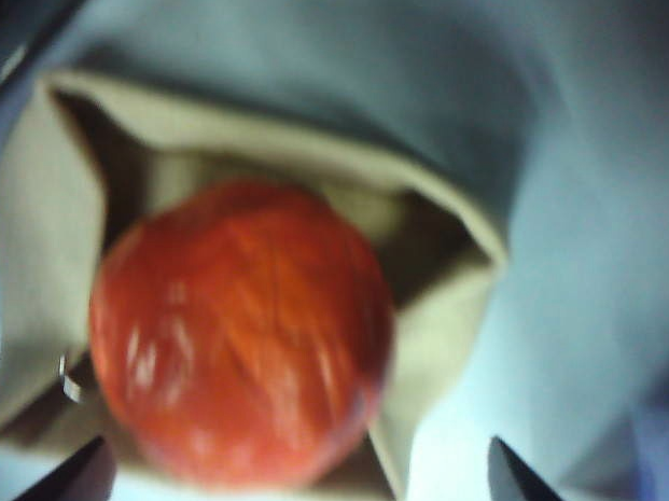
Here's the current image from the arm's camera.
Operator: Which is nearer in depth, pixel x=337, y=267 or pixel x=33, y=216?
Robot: Pixel x=337, y=267
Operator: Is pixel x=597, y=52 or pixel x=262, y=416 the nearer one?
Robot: Pixel x=262, y=416
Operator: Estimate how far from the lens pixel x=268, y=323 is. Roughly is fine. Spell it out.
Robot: Eleven centimetres
